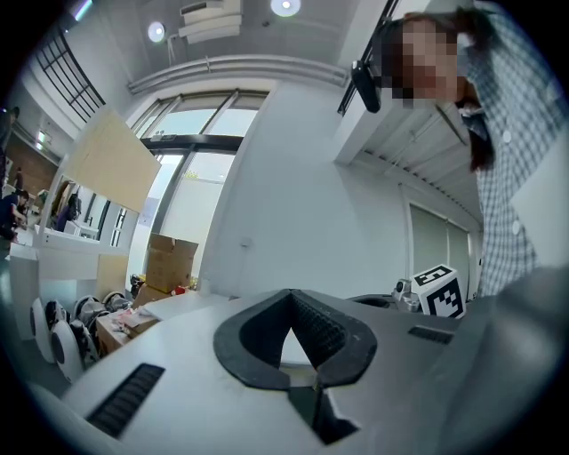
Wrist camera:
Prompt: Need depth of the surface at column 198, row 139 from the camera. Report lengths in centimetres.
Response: 167.9 centimetres, roughly.

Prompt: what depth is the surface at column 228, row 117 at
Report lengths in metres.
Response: It's roughly 2.035 metres from the lens.

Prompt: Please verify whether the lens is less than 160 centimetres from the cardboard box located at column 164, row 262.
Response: yep

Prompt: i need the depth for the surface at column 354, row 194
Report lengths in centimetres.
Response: Looks like 142.5 centimetres.

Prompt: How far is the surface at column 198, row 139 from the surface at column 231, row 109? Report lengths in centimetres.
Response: That's roughly 114.0 centimetres.

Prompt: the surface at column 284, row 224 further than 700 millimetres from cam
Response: yep

